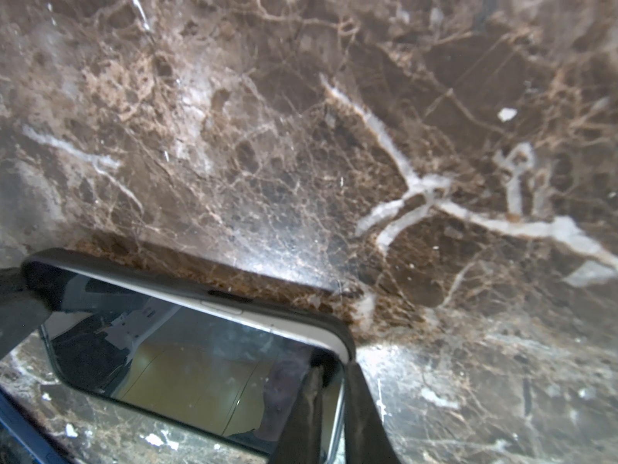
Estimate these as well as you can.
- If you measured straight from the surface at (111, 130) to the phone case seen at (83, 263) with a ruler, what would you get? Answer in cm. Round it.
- Just about 6 cm.
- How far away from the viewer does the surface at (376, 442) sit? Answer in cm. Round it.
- Roughly 6 cm.
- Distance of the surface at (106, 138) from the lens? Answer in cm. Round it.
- I'd say 11 cm.
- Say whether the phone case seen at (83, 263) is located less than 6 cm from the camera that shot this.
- No
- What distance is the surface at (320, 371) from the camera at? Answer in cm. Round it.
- The surface at (320, 371) sits about 9 cm away.
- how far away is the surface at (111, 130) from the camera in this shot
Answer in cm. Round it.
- Somewhere near 11 cm.
